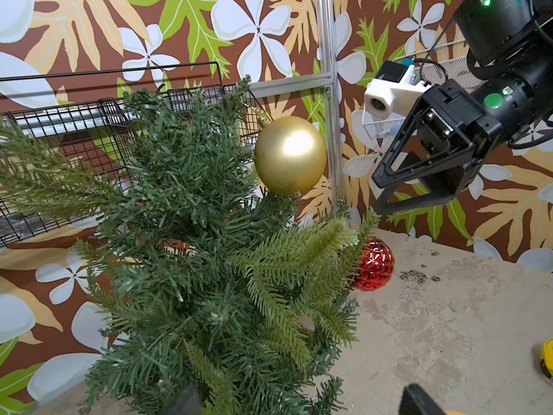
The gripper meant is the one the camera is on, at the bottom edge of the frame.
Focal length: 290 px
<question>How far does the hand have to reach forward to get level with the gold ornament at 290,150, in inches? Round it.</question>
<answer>6</answer>
